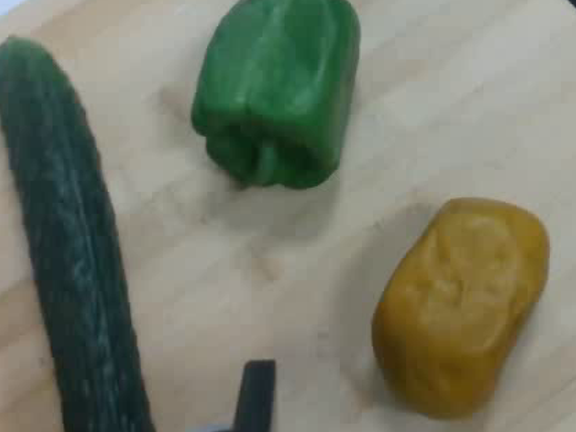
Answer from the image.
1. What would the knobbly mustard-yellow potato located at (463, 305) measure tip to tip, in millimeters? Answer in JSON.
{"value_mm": 93}
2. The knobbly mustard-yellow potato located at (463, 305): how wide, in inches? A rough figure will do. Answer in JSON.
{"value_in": 2}
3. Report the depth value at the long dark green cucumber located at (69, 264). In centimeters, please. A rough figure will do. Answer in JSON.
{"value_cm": 36}
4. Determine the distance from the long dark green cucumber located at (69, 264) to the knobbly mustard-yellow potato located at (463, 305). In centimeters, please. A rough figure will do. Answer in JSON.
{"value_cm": 17}
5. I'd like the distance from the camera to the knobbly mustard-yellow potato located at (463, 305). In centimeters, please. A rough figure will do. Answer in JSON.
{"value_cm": 33}
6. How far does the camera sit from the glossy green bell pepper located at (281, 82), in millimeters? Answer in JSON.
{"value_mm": 350}
